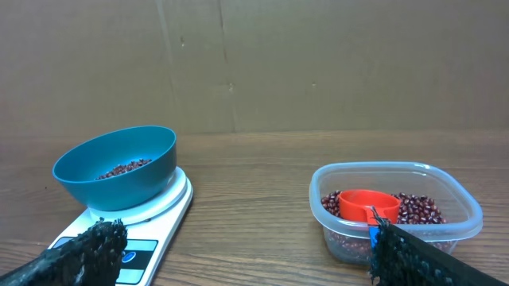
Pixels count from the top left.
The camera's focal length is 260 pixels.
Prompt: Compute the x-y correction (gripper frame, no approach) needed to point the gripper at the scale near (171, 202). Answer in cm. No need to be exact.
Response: The sideways and vertical offset from the gripper's axis to the scale near (171, 202) is 12 cm left and 16 cm down.

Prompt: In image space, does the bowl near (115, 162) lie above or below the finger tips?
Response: In the photo, the bowl near (115, 162) is above the finger tips.

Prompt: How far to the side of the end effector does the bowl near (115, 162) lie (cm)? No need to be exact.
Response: 24 cm left to line up with the bowl near (115, 162).

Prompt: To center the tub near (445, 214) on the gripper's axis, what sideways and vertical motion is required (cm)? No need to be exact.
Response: Aligning the claw with the tub near (445, 214) in the end effector's frame takes 21 cm right and 12 cm down.

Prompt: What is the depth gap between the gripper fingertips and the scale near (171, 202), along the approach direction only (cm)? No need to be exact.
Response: About 22 cm.

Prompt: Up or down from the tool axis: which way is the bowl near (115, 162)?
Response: In the end effector's frame, the vertical direction toward the bowl near (115, 162) is down.

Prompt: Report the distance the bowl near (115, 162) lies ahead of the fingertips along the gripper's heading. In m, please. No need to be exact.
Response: I'd say 0.31 m.

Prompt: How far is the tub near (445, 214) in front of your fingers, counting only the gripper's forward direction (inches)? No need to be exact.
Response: That'd be 6 in.

